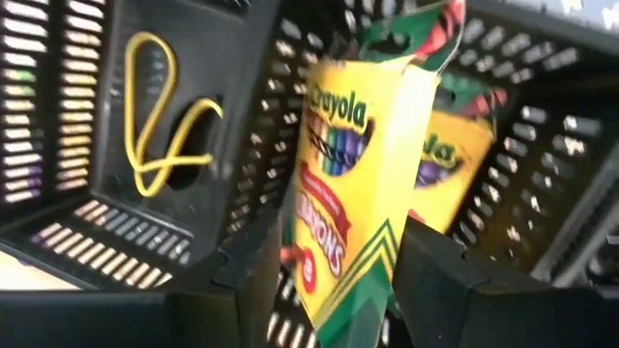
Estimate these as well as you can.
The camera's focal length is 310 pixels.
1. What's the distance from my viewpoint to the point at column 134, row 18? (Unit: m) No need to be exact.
0.16 meters
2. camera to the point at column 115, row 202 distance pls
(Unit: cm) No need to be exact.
19 centimeters
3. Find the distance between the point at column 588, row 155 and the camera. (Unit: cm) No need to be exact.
10 centimeters
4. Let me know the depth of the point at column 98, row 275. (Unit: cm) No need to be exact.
15 centimeters
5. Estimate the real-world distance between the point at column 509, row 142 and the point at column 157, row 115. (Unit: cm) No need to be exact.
17 centimeters
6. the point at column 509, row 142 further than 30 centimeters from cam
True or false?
False
